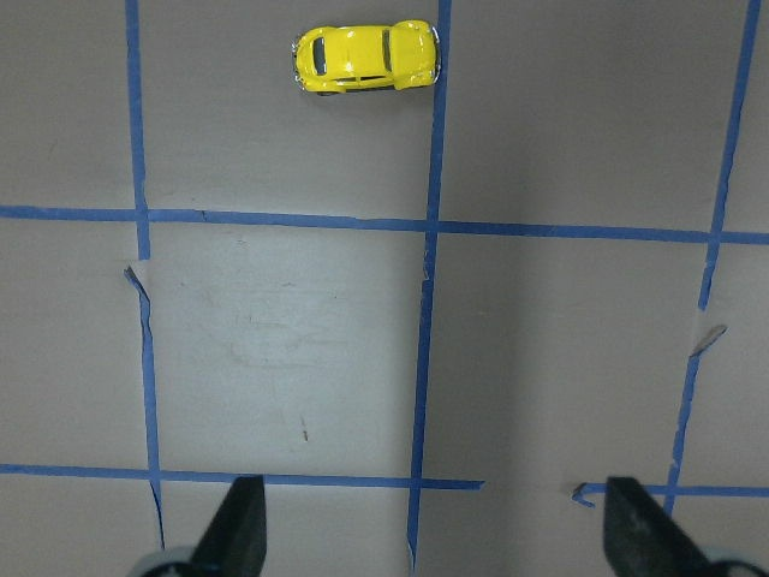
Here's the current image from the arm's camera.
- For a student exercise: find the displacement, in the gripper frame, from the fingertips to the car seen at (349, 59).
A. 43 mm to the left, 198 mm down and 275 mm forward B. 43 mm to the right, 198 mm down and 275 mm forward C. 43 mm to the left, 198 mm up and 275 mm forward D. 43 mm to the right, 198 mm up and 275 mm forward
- C
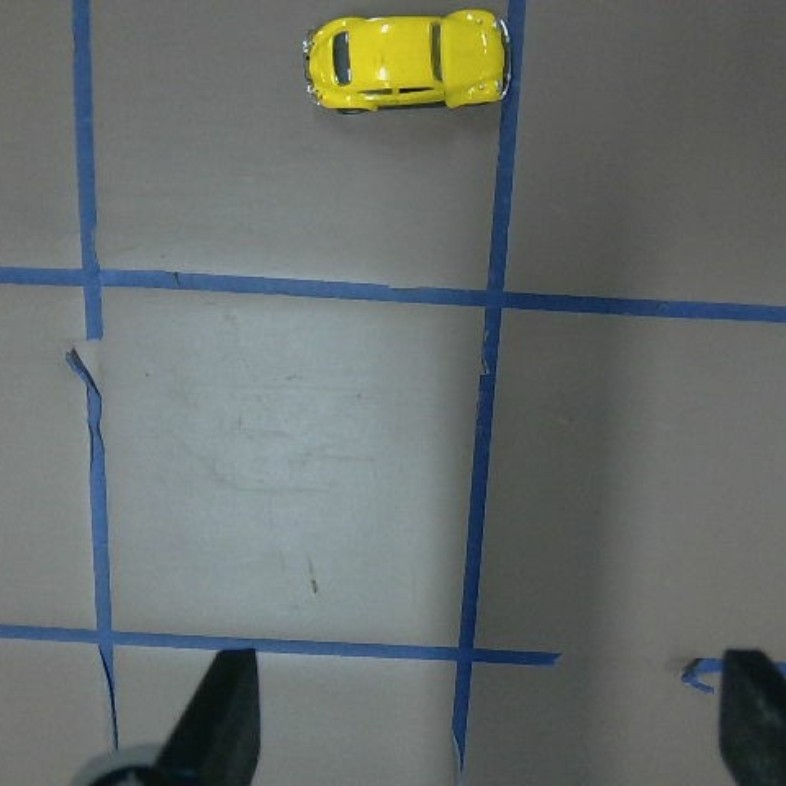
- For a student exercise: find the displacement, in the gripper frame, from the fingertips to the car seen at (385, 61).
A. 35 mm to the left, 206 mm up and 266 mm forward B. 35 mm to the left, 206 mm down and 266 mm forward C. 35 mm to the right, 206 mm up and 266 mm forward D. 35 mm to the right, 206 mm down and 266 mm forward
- A
